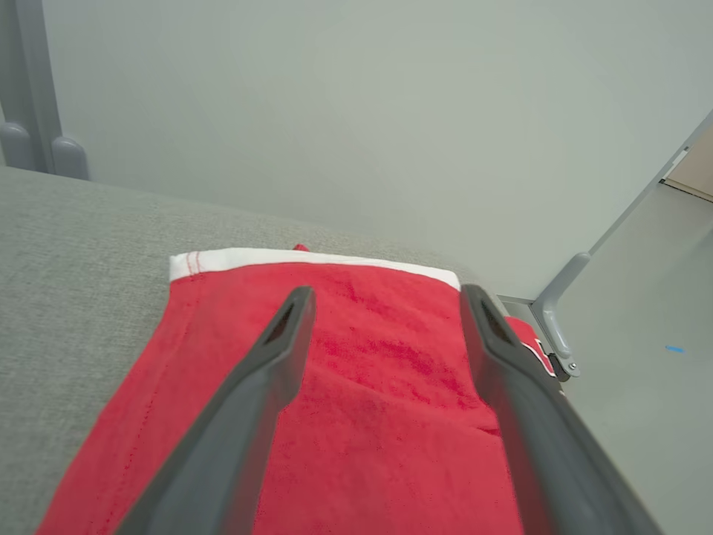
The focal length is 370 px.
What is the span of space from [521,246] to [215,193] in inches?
22.81

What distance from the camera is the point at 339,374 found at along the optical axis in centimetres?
15.3

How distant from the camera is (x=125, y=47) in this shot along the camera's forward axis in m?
0.454

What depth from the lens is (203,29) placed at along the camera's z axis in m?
0.447

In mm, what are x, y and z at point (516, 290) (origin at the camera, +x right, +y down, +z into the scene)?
(366, 54, 820)

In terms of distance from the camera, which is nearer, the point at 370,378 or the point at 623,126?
the point at 370,378

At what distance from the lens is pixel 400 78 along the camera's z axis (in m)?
0.499

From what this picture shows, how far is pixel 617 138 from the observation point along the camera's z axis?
1.903 ft

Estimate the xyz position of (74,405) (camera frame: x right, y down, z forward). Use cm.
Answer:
(-12.3, 6.0, 16.1)

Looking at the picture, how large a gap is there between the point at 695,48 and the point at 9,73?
0.951m

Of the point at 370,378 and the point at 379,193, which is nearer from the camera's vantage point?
the point at 370,378

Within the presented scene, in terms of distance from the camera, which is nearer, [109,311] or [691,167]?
[109,311]

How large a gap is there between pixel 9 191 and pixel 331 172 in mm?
408

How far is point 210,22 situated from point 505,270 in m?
0.666

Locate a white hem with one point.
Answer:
[348, 261]

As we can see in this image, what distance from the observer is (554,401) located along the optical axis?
6.9cm

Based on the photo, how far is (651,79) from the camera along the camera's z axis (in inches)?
20.27

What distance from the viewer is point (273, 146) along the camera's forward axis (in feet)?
1.818
